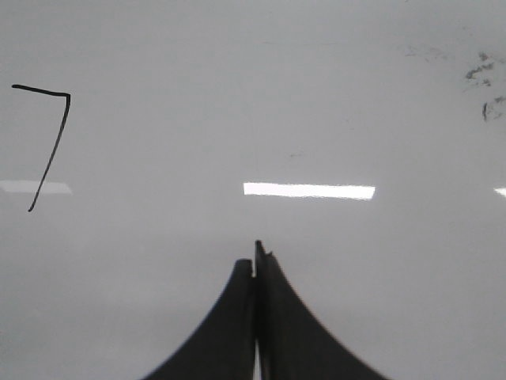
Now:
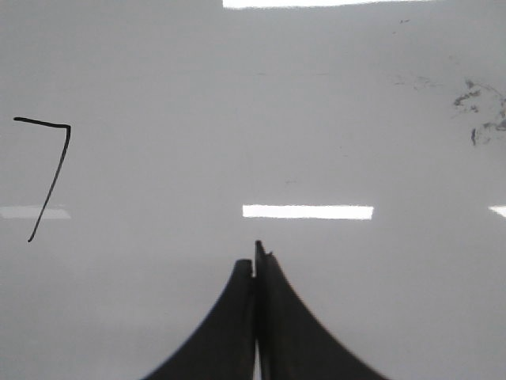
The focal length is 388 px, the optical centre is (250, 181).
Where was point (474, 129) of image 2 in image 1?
[486, 103]
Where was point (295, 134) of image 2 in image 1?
[301, 106]
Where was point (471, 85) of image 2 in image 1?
[484, 57]
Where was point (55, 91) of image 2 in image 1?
[54, 57]
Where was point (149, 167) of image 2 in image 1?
[151, 138]
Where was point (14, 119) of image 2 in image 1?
[12, 86]
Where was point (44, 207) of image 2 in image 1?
[44, 177]
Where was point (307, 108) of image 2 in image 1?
[313, 79]
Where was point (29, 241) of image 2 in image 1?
[29, 210]
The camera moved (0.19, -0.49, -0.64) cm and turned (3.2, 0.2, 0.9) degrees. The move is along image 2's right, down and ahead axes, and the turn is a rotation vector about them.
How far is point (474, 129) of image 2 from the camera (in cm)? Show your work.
Same point in image 1: (486, 103)
Lens distortion: small
With the camera's turn undone = (486, 103) rotated by (-3.2, -0.2, -0.9) degrees = (481, 122)
Disparity in x = 481 - 474 = 7 px, too small to triangulate
Depth ≈ 33.7 cm
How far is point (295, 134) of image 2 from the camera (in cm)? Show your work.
Same point in image 1: (301, 106)
Lens distortion: small
With the camera's turn undone = (301, 106) rotated by (-3.2, -0.2, -0.9) degrees = (298, 128)
Disparity in y = 128 - 134 = -6 px, too small to triangulate
Depth ≈ 34.6 cm
